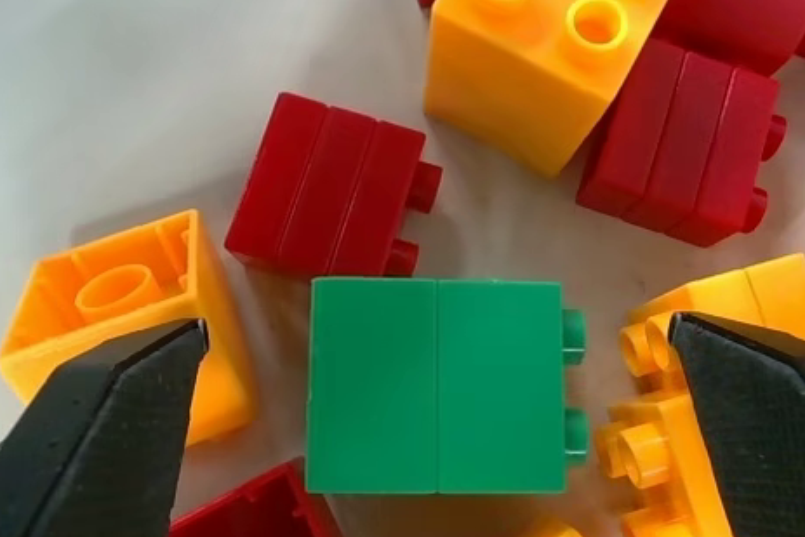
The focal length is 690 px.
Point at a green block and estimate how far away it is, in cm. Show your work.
Position in the image: (371, 395)
Edges: (371, 278), (371, 492)
Size in pixels = 492 - 278 = 214 px
Real size ≈ 3.1 cm
Depth = focal length × real size / size in pixels = 690 × 3.1 / 214 = 10.0 cm
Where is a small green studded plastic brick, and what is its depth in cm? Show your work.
Position in the image: (437, 376)
Edges: (310, 385), (564, 385)
Size in pixels = 564 - 310 = 254 px
Real size ≈ 3.7 cm
Depth = focal length × real size / size in pixels = 690 × 3.7 / 254 = 10.1 cm
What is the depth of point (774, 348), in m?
0.080
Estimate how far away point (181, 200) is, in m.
0.136
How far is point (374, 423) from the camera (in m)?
0.100
